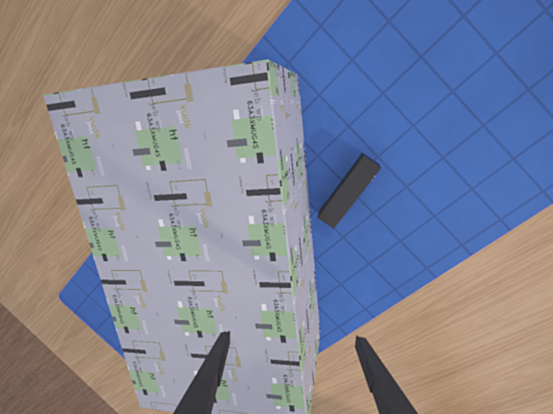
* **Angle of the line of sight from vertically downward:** 22 deg
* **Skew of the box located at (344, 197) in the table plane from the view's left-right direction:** 58 deg
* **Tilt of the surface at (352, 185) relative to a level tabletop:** 0 deg
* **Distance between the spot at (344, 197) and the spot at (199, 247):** 4 inches
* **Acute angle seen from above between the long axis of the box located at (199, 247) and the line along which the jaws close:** 82 deg
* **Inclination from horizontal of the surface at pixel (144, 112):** 0 deg
